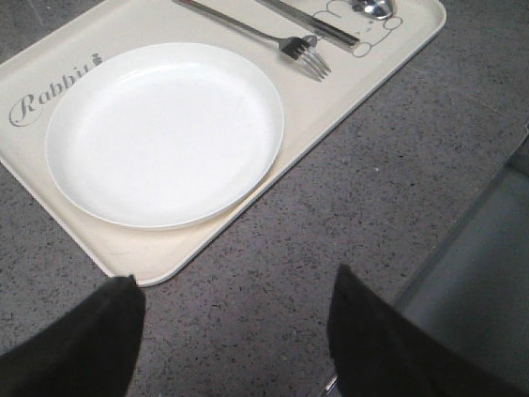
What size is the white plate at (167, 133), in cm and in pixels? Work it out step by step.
Actual size ≈ 18.2 cm
Edges: (46, 136), (281, 136)
Size in the image = 281 - 46 = 235 px
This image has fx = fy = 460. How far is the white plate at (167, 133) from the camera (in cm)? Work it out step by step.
Depth = focal length * actual size / size in the image = 460 * 18.2 / 235 = 35.6 cm
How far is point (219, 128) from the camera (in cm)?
37.0
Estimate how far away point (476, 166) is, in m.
0.34
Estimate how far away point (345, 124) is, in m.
0.37
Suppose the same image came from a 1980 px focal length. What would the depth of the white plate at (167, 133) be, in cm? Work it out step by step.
Depth = focal length * actual size / size in the image = 1980 * 18.2 / 235 = 153.3 cm
